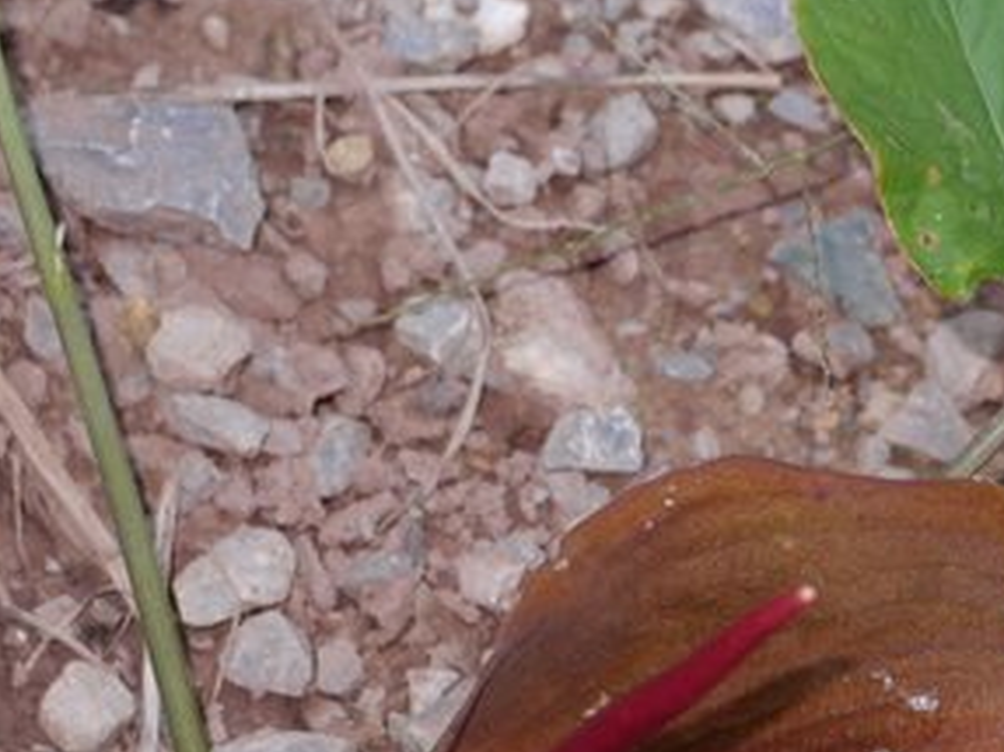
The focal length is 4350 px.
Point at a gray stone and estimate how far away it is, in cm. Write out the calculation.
Location: (152, 166)
Endpoints: (33, 127), (264, 201)
Size in pixels = sqrt((264 - 33)^2 + (201 - 127)^2) = 243 px
True size ≈ 2.9 cm
Depth = focal length * true size / size in pixels = 4350 * 2.9 / 243 = 51.9 cm
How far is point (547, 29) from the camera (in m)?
0.549
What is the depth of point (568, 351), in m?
0.527
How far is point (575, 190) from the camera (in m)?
0.540
